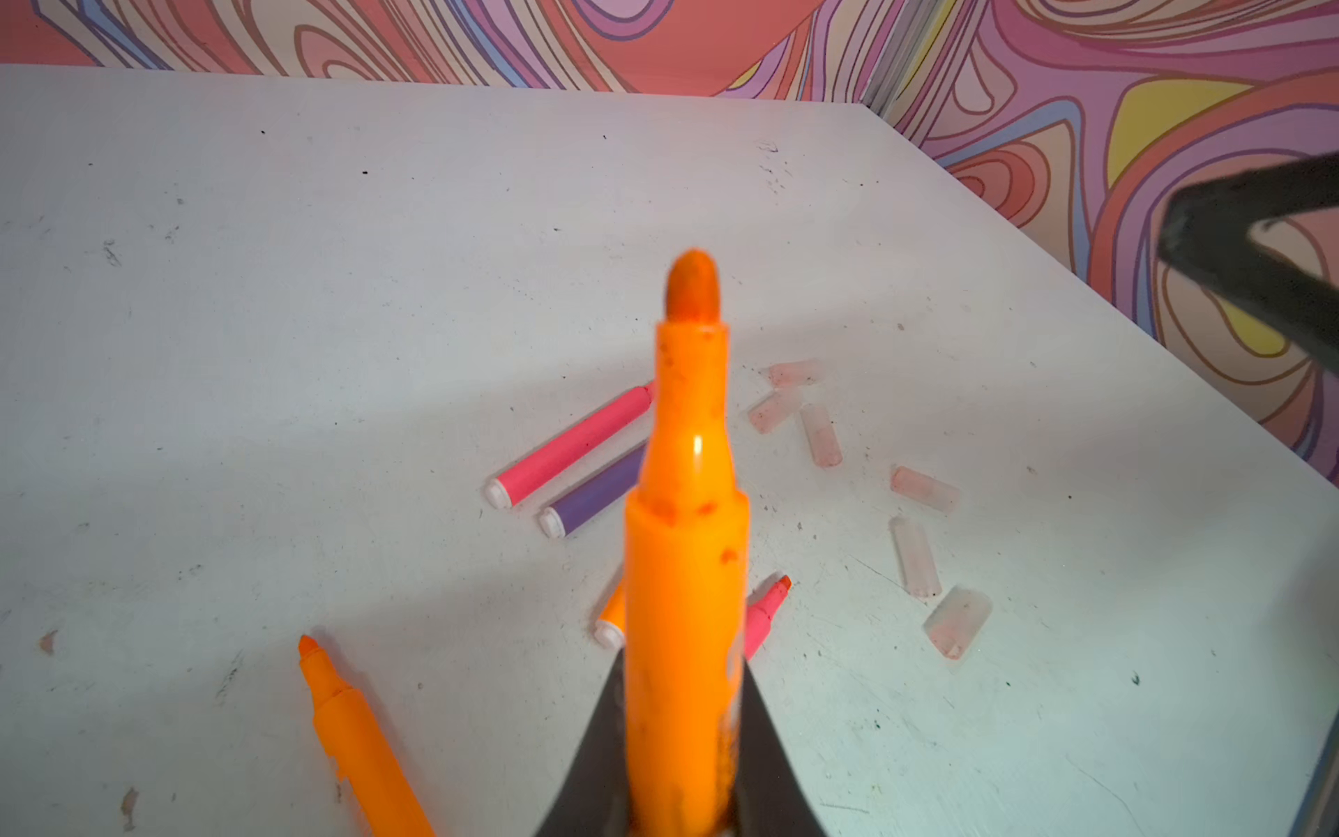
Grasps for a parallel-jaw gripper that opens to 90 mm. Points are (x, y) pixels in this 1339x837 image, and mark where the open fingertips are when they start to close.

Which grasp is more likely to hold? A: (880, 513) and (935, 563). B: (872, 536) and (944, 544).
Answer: B

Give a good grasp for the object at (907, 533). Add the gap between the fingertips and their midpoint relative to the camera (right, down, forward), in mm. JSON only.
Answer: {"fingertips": [[881, 547], [941, 552]], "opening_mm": 39, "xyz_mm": [134, 73, 264]}

